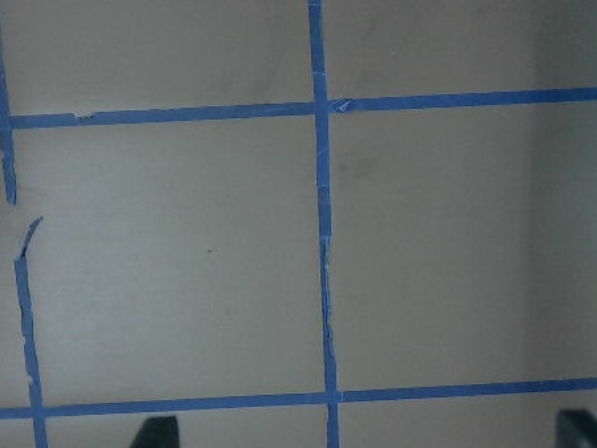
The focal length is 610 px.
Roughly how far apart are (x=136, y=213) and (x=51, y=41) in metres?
0.145

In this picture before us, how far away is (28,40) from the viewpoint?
1.545 feet

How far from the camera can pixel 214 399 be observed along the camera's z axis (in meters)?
0.525

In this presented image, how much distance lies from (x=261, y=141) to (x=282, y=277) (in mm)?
111

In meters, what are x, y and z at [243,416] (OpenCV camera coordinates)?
(-0.046, 0.162, 0.527)

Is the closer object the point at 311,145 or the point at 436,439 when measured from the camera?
the point at 311,145

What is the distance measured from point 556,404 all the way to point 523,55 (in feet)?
0.961

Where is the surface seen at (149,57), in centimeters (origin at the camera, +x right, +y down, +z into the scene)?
(-11.4, -12.8, 47.1)

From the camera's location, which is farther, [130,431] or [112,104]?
[130,431]

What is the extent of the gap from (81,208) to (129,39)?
0.138 meters

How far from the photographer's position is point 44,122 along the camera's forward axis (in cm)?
48.3

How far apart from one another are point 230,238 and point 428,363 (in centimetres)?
19.5

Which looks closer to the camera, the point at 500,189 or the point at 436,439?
the point at 500,189

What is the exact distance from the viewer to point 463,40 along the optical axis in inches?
18.23

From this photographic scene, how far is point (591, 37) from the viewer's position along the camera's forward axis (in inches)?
18.13

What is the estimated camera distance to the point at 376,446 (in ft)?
1.737

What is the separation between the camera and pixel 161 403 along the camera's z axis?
1.727 feet

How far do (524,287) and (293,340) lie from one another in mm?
195

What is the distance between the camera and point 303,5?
46.1 cm

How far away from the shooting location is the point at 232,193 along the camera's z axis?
49.0 centimetres

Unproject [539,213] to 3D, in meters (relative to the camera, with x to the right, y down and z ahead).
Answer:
(0.194, -0.008, 0.488)
